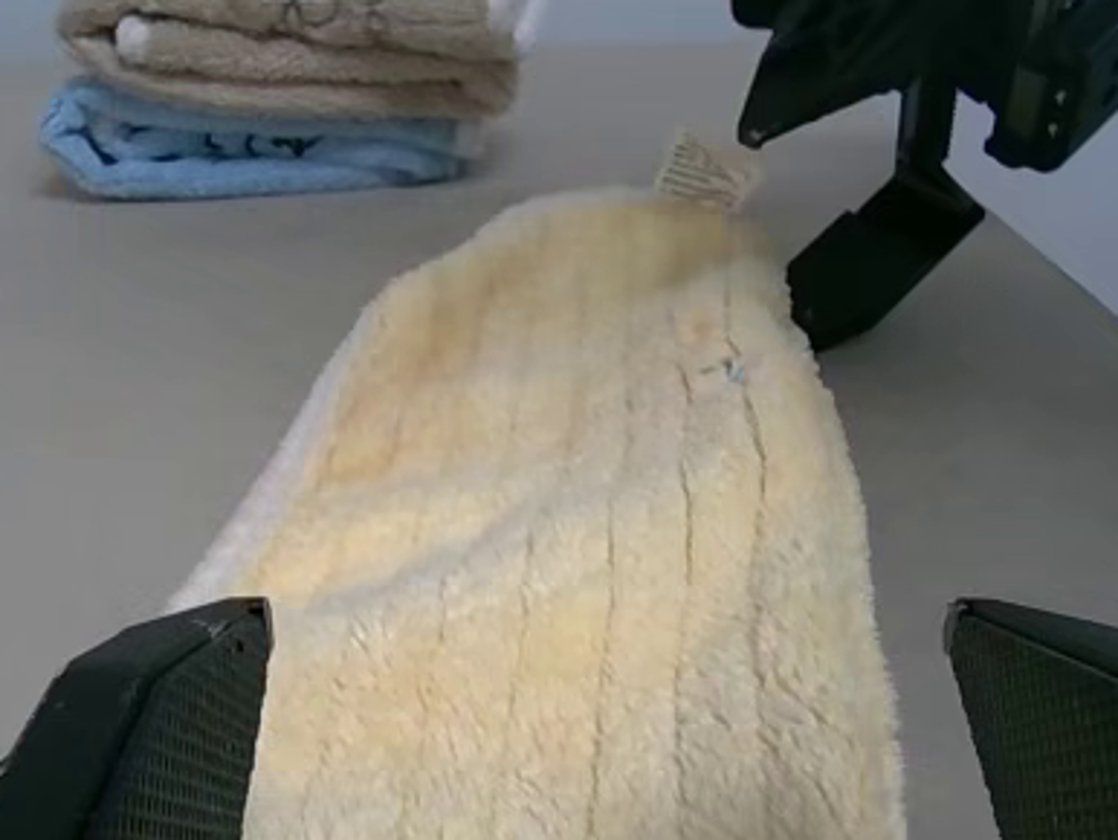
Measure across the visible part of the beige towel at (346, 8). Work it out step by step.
Real size: about 15.4 cm
Endpoints: (62, 8), (543, 8)
Size in pixels = 543 - 62 = 481 px
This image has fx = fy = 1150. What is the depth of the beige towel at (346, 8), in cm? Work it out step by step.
Depth = focal length * real size / size in pixels = 1150 * 15.4 / 481 = 36.8 cm
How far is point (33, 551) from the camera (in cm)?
21.5
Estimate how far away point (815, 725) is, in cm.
13.7
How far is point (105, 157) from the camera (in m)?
0.396
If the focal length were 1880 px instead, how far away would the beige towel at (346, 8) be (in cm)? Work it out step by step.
Depth = focal length * real size / size in pixels = 1880 * 15.4 / 481 = 60.2 cm
